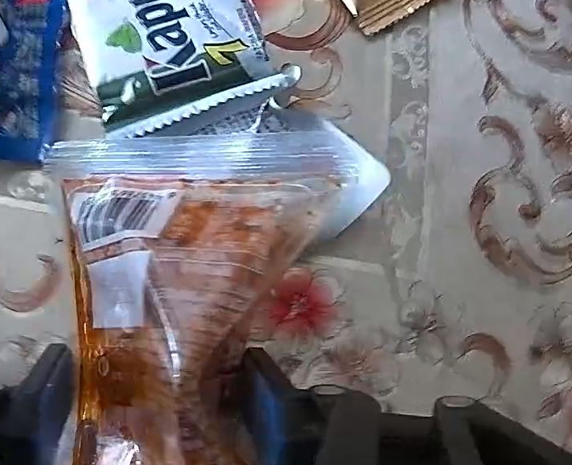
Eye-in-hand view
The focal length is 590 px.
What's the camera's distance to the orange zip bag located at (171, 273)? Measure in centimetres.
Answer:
Approximately 12.2 cm.
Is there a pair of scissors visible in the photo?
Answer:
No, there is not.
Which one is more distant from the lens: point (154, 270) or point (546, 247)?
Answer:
Point (546, 247).
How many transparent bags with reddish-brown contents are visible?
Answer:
Only one.
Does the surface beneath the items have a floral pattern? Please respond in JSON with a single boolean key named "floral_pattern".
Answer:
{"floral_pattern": true}
